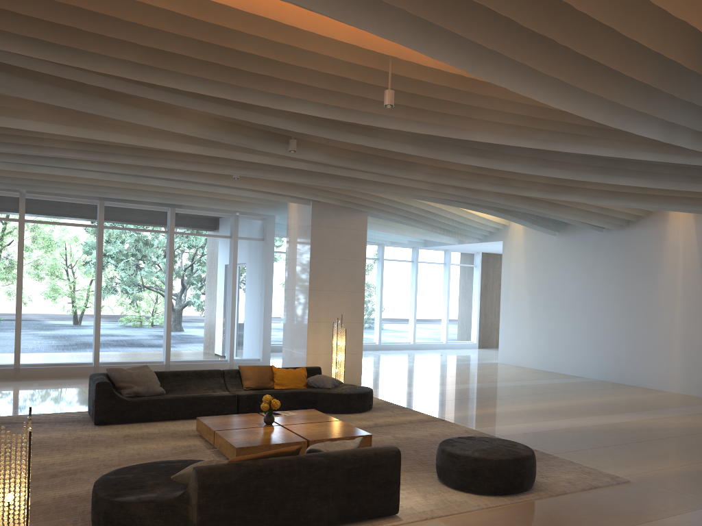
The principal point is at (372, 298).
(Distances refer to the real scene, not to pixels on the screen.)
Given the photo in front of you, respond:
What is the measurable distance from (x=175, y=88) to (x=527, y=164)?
4.60 meters

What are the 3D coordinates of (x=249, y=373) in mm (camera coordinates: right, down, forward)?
(-1878, 1162, 9345)

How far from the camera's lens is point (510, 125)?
254 inches

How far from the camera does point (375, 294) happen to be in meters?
20.1

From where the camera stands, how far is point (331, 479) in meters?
4.66

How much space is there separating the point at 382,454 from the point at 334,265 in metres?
7.43

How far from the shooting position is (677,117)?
229 inches

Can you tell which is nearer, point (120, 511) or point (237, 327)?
point (120, 511)

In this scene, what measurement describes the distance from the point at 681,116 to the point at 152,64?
4.84m

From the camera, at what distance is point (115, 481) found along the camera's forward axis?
4681mm

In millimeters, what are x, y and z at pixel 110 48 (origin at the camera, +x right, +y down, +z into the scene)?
(-1992, -1901, 4635)

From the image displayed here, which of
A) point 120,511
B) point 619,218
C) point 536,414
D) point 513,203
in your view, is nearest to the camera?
point 120,511

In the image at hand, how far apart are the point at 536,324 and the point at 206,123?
11.8 metres

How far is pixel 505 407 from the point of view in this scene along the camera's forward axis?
1034 cm

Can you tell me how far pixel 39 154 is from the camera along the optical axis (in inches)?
314

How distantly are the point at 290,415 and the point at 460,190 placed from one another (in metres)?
4.58

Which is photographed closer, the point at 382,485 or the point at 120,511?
the point at 120,511

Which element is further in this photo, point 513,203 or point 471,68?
point 513,203

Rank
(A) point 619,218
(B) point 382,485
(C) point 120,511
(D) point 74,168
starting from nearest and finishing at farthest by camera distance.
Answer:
(C) point 120,511 → (B) point 382,485 → (D) point 74,168 → (A) point 619,218

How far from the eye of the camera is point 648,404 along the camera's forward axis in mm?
11162

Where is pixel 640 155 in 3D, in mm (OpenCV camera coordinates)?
(3086, -1636, 6985)

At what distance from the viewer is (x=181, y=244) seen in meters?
13.1

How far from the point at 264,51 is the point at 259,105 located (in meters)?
1.06
